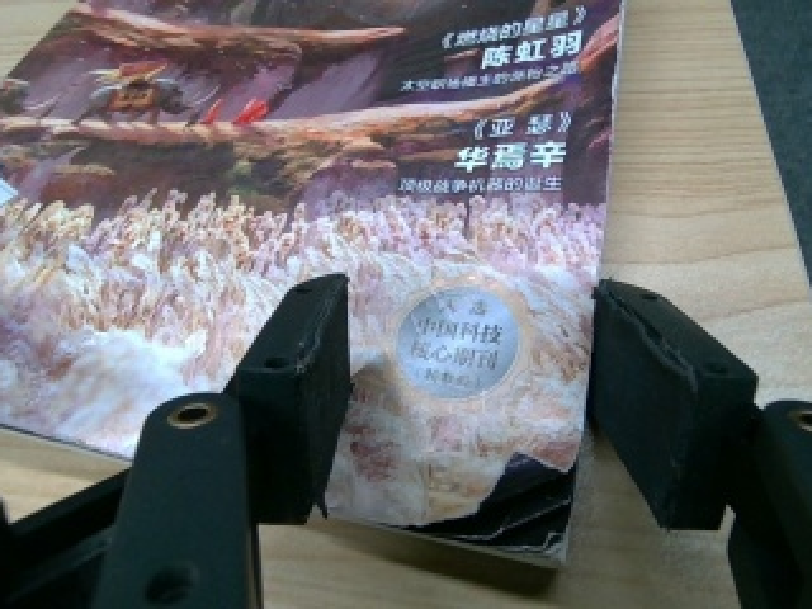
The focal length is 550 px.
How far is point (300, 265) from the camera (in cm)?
11.3
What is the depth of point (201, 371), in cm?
10.1
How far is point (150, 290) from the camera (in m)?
0.116
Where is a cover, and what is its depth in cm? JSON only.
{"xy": [222, 148], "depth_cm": 14.6}
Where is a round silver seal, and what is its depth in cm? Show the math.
Pixel: (458, 336)
Opposite edges: (397, 342), (518, 342)
Apparent span = 518 - 397 = 121 px
Physical span: about 2.1 cm
Depth = focal length * physical span / apparent span = 550 * 2.1 / 121 = 9.5 cm
